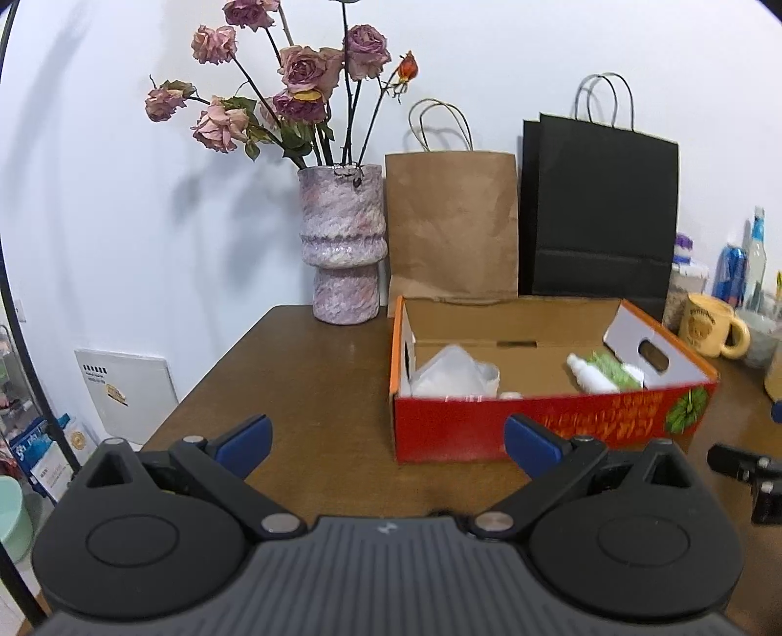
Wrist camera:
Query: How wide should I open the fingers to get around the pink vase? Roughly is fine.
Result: roughly 0.12 m
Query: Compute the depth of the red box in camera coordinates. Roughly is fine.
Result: roughly 0.49 m
